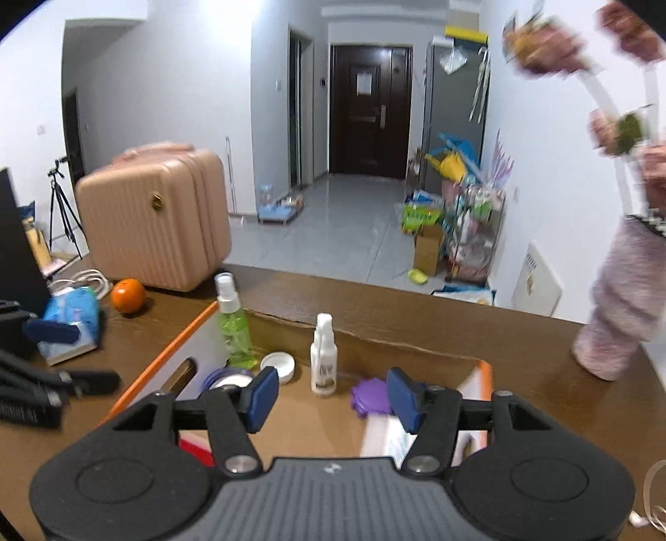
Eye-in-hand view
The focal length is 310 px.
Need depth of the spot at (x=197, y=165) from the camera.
Somewhere near 41.5cm.
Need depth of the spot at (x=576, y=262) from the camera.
Somewhere near 76.5cm.
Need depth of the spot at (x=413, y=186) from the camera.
Somewhere near 342.1cm.
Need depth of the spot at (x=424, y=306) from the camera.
Somewhere near 48.4cm.
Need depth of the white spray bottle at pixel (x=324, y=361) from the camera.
Somewhere near 30.3cm.
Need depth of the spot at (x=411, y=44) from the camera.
Somewhere near 302.0cm.
